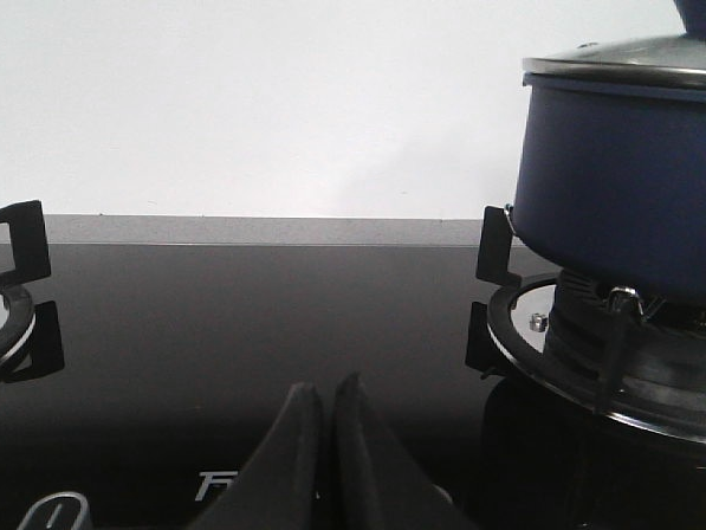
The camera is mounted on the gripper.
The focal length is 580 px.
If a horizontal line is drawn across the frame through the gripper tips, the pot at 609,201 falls above it.
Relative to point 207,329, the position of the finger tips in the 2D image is lower.
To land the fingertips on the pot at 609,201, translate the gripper 4.7 inches to the right, 0.3 inches up and 5.5 inches forward.
